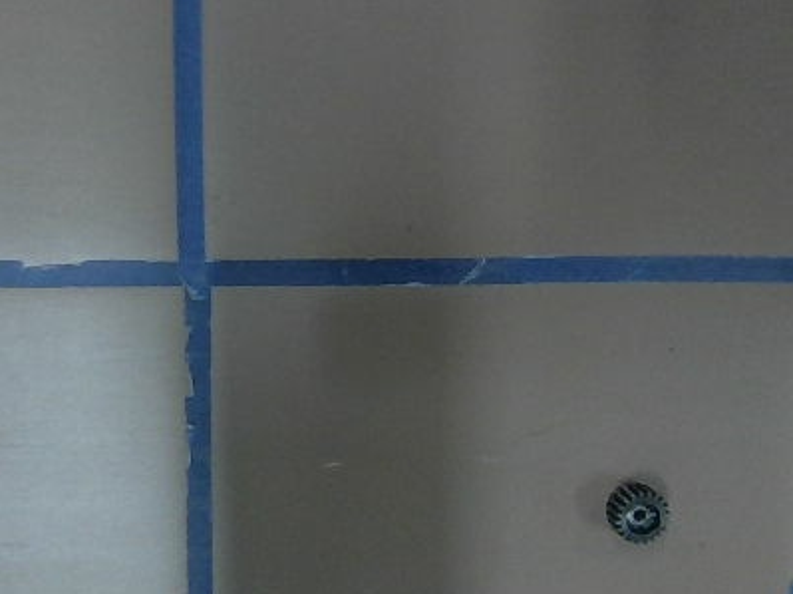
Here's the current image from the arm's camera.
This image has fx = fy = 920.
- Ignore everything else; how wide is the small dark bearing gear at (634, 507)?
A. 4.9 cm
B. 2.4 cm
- B
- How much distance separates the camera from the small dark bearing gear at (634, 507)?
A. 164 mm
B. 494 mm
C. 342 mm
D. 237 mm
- C
